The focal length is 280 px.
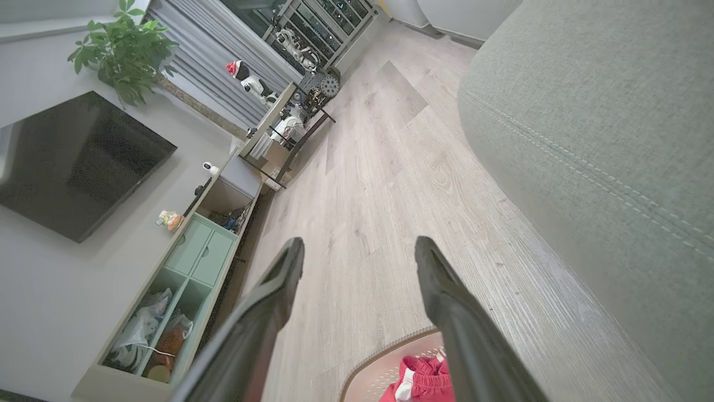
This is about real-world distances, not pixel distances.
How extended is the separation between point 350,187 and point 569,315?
3.445 ft

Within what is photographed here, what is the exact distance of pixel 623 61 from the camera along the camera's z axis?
0.704ft

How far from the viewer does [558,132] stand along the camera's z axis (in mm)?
245

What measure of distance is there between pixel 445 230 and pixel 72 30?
13.039 ft

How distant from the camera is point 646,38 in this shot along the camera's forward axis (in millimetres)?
206

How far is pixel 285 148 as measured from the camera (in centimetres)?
262.9

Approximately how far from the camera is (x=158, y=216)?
2.04 meters

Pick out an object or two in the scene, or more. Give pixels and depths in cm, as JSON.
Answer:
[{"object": "leafy potted plant", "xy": [125, 56], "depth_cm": 273.9}, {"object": "black television", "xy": [77, 162], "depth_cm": 182.4}, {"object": "grey wall", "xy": [44, 291], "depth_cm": 134.9}]

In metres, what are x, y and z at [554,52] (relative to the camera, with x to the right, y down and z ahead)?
(0.207, -0.155, 0.285)

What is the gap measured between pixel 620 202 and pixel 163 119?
3383 millimetres

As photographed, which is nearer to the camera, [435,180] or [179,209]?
[435,180]

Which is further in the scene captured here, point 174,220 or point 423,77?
point 174,220

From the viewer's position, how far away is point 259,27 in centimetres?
348.4

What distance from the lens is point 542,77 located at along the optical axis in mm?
285

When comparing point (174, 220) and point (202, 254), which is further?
point (174, 220)

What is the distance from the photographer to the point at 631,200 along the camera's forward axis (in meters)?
0.18

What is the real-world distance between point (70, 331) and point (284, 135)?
7.068ft

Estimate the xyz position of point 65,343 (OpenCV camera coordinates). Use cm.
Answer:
(-140.3, 68.4, 128.0)
